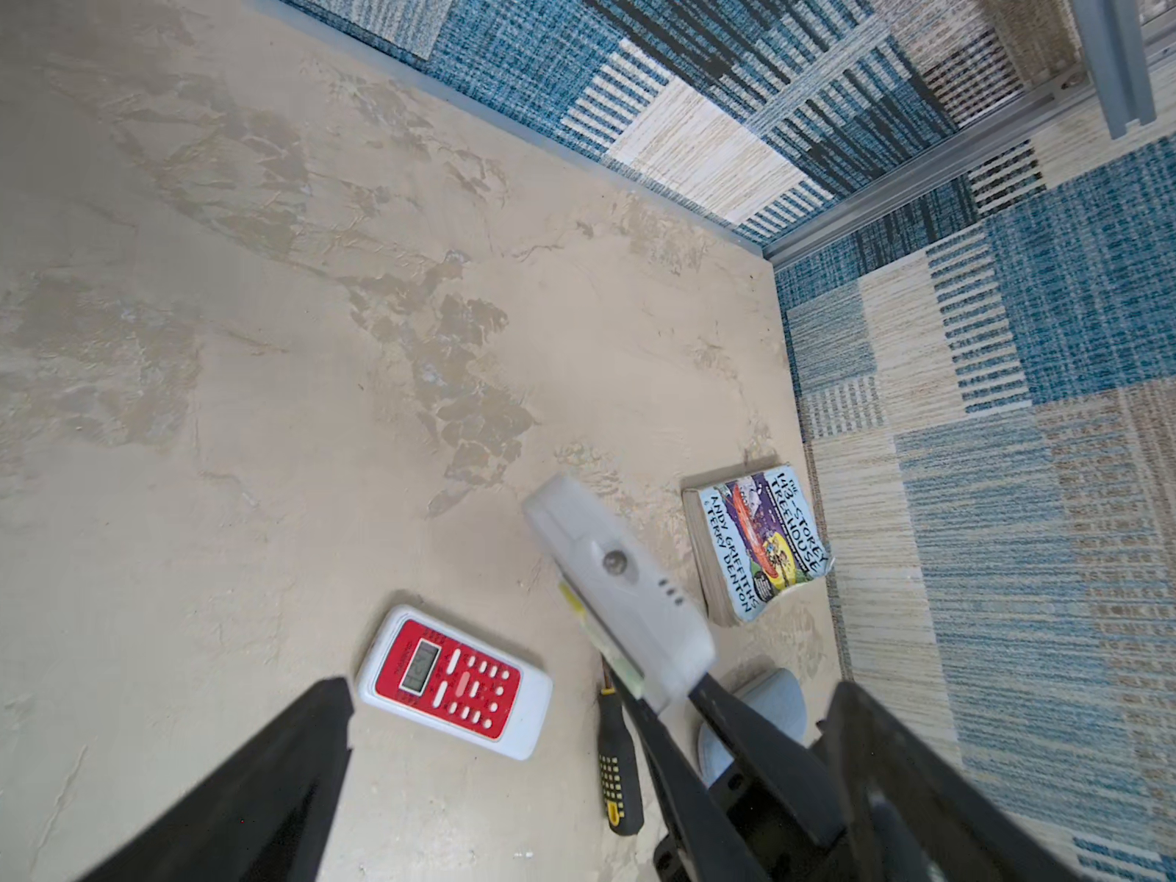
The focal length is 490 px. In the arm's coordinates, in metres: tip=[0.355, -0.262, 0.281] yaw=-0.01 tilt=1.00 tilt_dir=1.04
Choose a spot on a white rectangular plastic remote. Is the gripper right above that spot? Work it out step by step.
White rectangular plastic remote: at (435, 675)
Spot straight below the gripper: (303, 651)
Offset right in the picture ≈ 0.074 m
Offset up in the picture ≈ -0.015 m
Picture right, in the arm's axes = (cos(yaw), sin(yaw)) = (cos(-0.01), sin(-0.01)) = (1.000, -0.010)
Picture up, in the arm's axes = (-sin(yaw), cos(yaw)) = (0.010, 1.000)
Move = offset right × picture right + offset up × picture up = 0.074 × (1.000, -0.010) + (-0.015) × (0.010, 1.000) = (0.074, -0.016) m
New position = tip + move = (0.355, -0.262) + (0.074, -0.016) = (0.429, -0.278) m
Length of the move = √(0.074² + (-0.016)²) = 0.076 m
Lined up (within 0.02 m)? 0.076 ≥ 0.02, so no
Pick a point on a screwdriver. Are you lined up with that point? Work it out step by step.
Screwdriver: at (611, 739)
Spot straight below the gripper: (303, 651)
Offset right in the picture ≈ 0.224 m
Offset up in the picture ≈ -0.068 m
Picture right, in the arm's axes = (cos(yaw), sin(yaw)) = (cos(-0.01), sin(-0.01)) = (1.000, -0.010)
Picture up, in the arm's axes = (-sin(yaw), cos(yaw)) = (0.010, 1.000)
Move = offset right × picture right + offset up × picture up = 0.224 × (1.000, -0.010) + (-0.068) × (0.010, 1.000) = (0.223, -0.070) m
New position = tip + move = (0.355, -0.262) + (0.223, -0.070) = (0.578, -0.332) m
Length of the move = √(0.223² + (-0.070)²) = 0.234 m
Lined up (within 0.02 m)? 0.234 ≥ 0.02, so no
